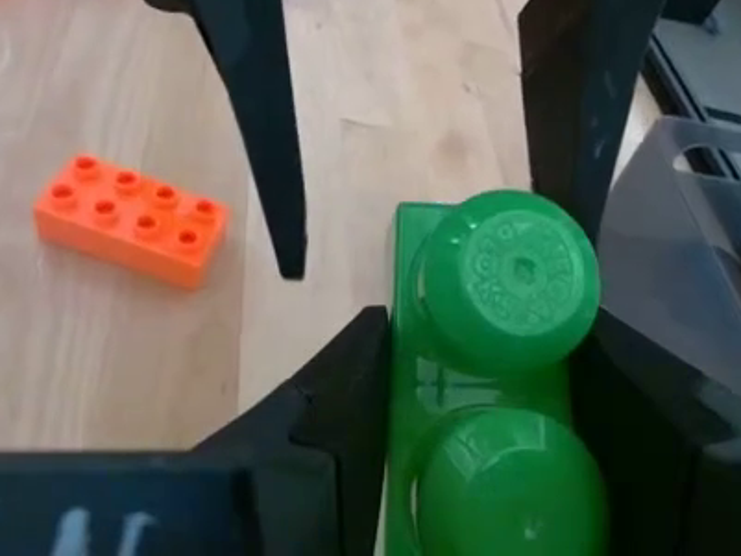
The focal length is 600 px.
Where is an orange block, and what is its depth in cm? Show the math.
Location: (108, 213)
Edge pixels: (45, 190), (215, 249)
Size in the image = √((215 − 45)² + (249 − 190)²) = 180 px
Actual size ≈ 6.4 cm
Distance from the camera = focal length × actual size ÷ size in the image = 600 × 6.4 ÷ 180 = 21.3 cm
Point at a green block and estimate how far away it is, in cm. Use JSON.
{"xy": [494, 488], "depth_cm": 7.5}
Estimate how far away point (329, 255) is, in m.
0.270
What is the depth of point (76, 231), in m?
0.221
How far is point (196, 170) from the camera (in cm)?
27.4
